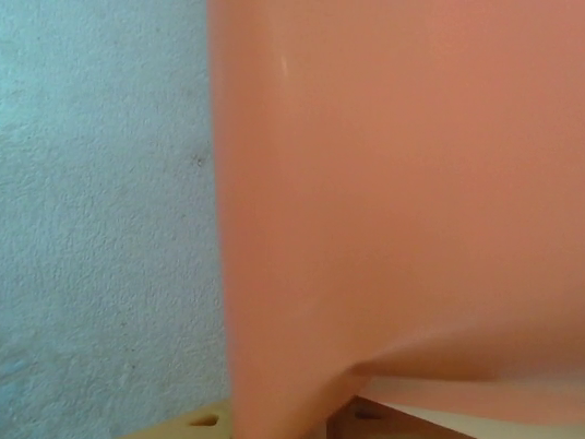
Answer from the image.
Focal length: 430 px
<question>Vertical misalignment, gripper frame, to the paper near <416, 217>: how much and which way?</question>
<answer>up by 0.033 metres</answer>
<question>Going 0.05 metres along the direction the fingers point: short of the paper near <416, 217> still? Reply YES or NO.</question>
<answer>NO</answer>
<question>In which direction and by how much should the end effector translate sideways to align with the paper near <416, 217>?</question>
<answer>right by 0.034 metres</answer>
